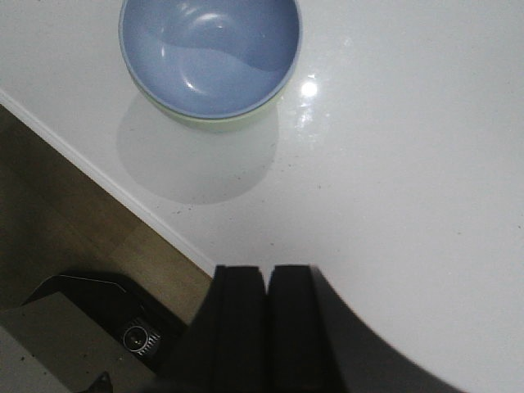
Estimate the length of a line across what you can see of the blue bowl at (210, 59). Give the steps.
Real span ≈ 12.7 cm
Edge pixels: (124, 59), (295, 59)
Span in pixels = 295 - 124 = 171 px
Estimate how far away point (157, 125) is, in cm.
35.7
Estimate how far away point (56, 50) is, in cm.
37.7
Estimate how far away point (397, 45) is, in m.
0.393
